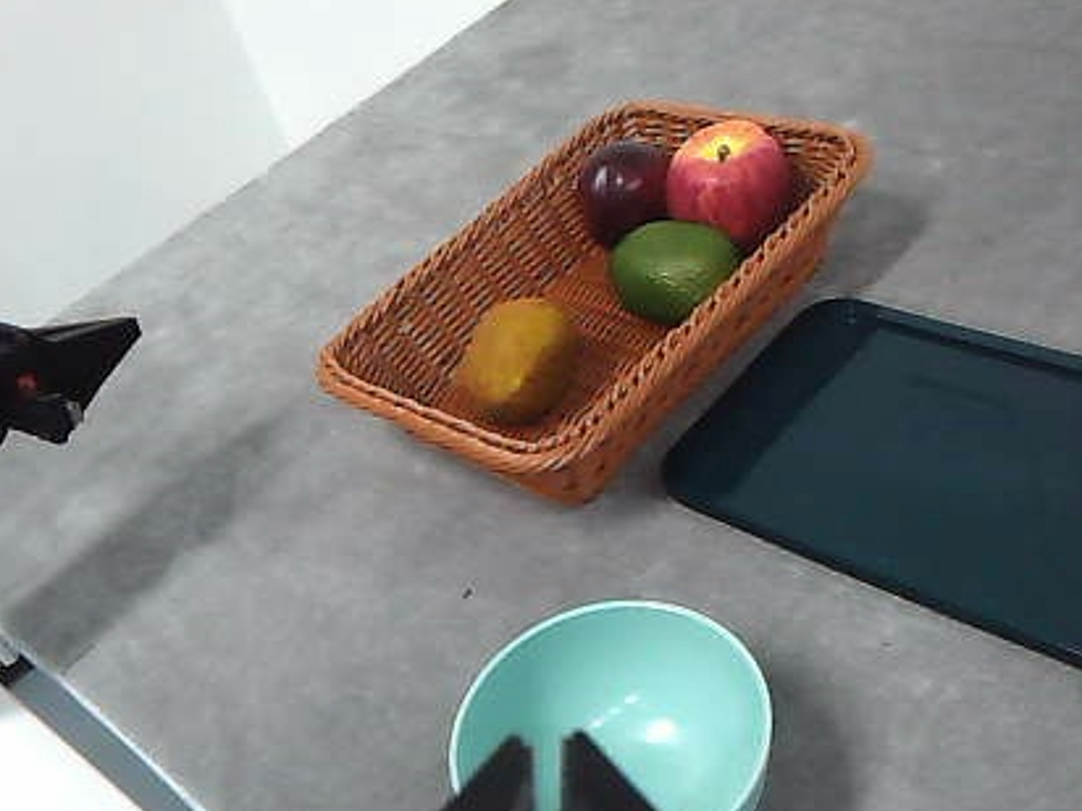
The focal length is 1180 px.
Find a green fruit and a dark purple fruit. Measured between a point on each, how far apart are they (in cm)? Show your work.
Green fruit: pixel (673, 269), depth ≈ 62.3 cm
Dark purple fruit: pixel (626, 187), depth ≈ 67.5 cm
Offset in the image plane ≈ 6.0 cm
Depth offset = 67.5 - 62.3 = 5.2 cm
Total distance = √(offset in the image plane² + depth offset²) = √(6.0² + 5.2²) = 7.9 cm
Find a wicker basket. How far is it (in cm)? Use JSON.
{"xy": [439, 353], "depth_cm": 68.3}
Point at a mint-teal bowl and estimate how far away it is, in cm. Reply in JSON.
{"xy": [615, 707], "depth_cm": 48.0}
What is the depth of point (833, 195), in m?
0.616
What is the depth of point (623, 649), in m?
0.473
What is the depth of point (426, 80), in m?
1.006
